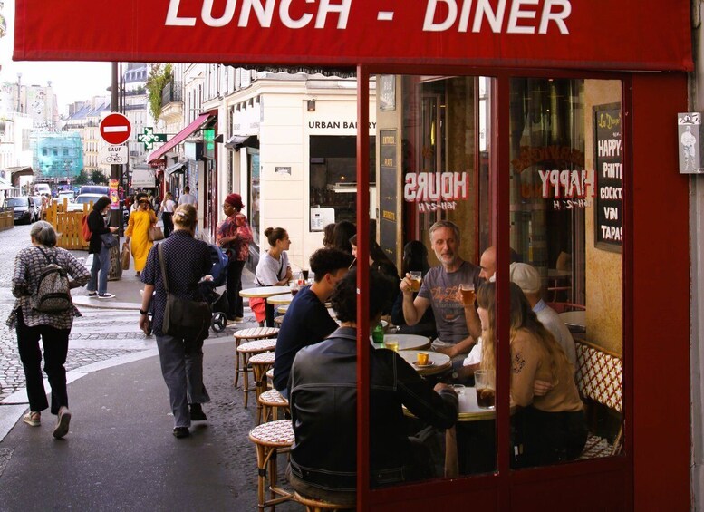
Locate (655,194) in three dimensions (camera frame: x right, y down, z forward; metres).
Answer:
(1.60, -0.33, 5.25)

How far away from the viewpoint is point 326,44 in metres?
4.75

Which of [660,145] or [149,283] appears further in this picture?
[149,283]

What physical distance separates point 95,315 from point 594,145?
1122cm

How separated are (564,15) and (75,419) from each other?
17.9 feet

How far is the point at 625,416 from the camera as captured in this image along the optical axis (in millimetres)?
5328

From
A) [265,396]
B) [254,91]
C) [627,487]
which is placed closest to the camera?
[627,487]

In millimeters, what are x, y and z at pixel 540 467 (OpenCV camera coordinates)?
(983, 1101, 5188)

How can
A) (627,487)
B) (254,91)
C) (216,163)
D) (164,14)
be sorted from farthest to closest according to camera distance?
(216,163)
(254,91)
(627,487)
(164,14)

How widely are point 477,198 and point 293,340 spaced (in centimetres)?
129

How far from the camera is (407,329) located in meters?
6.38

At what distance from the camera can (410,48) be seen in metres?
4.82

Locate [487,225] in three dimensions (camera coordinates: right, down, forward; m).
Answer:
(0.71, -0.16, 5.23)

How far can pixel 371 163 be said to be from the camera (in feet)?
16.2

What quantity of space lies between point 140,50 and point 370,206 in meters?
1.28

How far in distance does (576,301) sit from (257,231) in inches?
713

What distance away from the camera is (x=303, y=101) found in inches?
836

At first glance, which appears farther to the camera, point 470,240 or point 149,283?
point 149,283

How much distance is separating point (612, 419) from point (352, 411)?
160cm

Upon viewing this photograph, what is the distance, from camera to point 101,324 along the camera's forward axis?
14.2 metres

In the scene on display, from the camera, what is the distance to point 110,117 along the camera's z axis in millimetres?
18438

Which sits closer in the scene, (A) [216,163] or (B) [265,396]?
(B) [265,396]

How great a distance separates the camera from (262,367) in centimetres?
802
